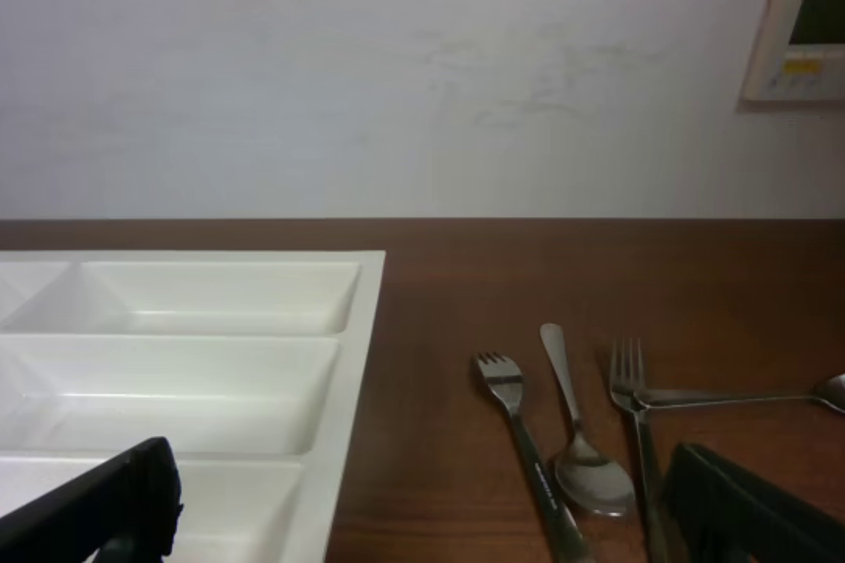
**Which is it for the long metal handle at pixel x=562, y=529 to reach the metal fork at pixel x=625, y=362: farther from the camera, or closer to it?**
Farther

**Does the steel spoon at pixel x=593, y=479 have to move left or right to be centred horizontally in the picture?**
Left

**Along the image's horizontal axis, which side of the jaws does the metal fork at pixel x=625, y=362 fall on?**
Right

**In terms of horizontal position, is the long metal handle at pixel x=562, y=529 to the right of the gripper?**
Yep

